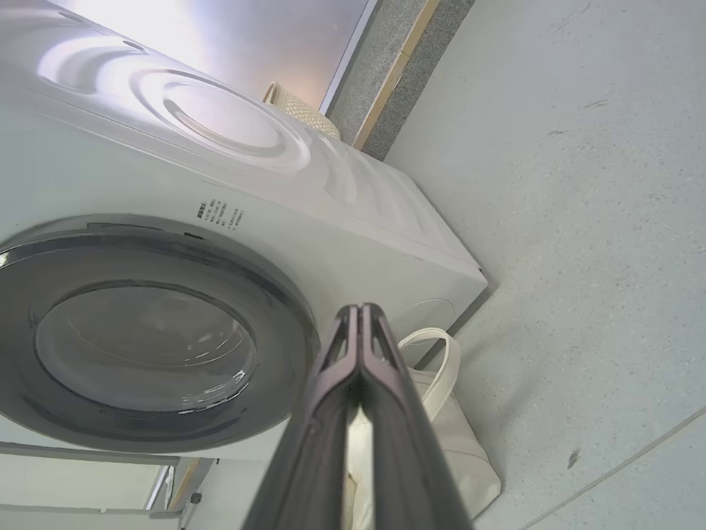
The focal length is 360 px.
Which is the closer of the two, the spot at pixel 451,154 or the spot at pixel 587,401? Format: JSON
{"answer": "spot at pixel 587,401"}
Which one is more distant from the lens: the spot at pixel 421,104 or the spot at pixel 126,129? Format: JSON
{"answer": "spot at pixel 421,104"}
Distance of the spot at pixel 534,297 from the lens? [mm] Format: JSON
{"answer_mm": 551}
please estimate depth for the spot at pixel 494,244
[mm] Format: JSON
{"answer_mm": 652}
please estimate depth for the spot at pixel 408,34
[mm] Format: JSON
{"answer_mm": 961}
